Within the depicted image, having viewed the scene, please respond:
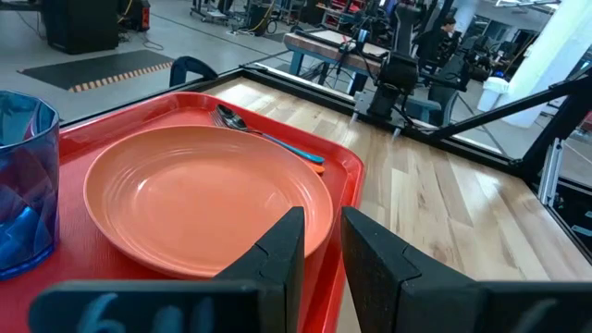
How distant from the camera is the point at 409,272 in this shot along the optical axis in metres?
0.062

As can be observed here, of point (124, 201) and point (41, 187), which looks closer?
point (41, 187)

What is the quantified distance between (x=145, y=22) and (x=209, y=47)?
2.843 feet

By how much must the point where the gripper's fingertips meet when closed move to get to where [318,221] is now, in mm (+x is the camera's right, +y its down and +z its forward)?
(12, 36, 209)

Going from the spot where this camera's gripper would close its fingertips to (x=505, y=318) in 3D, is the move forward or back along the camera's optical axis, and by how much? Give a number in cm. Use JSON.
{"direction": "back", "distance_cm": 7.2}

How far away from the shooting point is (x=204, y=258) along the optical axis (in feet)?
0.882

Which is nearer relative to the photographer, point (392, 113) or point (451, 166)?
point (451, 166)

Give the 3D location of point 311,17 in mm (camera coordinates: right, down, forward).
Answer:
(224, -2569, 5042)

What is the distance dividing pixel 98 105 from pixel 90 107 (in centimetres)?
6.8

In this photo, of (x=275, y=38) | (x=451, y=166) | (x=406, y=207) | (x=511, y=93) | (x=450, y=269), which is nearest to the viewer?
(x=450, y=269)

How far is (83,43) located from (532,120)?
5408 millimetres

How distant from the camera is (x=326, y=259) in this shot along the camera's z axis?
30.7 cm

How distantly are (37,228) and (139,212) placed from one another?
0.088 m

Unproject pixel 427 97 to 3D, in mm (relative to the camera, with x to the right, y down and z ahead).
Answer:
(881, -486, 2027)

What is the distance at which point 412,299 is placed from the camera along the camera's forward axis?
2.14 inches

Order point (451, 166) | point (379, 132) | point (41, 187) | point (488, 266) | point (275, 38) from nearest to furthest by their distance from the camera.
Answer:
1. point (41, 187)
2. point (488, 266)
3. point (451, 166)
4. point (379, 132)
5. point (275, 38)

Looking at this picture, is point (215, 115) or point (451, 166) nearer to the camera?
point (215, 115)

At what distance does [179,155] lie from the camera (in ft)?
1.246

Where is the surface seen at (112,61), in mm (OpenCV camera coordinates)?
(-1922, -1115, 3075)

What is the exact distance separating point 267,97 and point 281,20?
548.5 cm

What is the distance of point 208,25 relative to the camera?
5.213m

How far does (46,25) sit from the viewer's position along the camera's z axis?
9.509 ft

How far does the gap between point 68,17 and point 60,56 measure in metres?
0.384

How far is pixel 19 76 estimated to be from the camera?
2309 mm

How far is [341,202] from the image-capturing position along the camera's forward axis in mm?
406

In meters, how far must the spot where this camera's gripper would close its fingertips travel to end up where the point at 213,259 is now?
0.193

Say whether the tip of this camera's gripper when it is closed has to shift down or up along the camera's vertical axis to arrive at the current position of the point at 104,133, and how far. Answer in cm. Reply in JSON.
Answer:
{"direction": "up", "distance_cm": 6.5}
